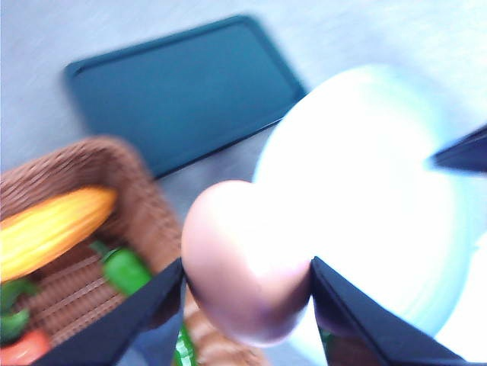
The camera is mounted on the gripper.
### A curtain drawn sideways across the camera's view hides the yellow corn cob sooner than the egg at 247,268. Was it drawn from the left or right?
Left

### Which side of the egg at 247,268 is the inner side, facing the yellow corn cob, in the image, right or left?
Left

